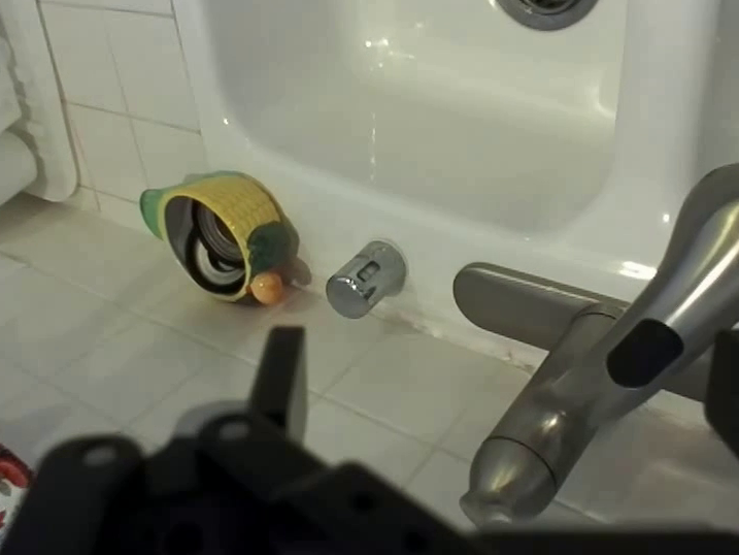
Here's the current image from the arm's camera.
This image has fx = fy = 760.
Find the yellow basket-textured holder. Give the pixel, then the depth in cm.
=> (244, 211), 67.6 cm
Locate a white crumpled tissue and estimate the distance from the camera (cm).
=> not visible
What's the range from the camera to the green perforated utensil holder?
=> can't see any green perforated utensil holder
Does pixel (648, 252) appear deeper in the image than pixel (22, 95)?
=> no
